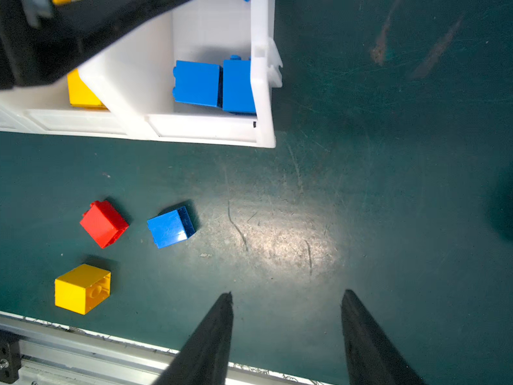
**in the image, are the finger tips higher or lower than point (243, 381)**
Higher

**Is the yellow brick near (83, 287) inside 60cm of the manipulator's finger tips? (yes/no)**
Yes

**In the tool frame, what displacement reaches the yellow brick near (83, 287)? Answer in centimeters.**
21.6cm to the left, then 11.8cm down, then 10.6cm forward

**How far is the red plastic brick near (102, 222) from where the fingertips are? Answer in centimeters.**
24.4cm

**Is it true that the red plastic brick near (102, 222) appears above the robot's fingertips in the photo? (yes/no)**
Yes

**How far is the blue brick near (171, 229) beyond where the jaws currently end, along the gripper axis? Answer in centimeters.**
12.5cm

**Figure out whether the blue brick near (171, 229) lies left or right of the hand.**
Left

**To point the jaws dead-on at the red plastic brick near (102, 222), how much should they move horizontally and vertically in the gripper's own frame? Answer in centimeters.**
19.4cm to the left, then 5.8cm down

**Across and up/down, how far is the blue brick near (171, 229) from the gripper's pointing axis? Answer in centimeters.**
11.4cm to the left, then 5.9cm down

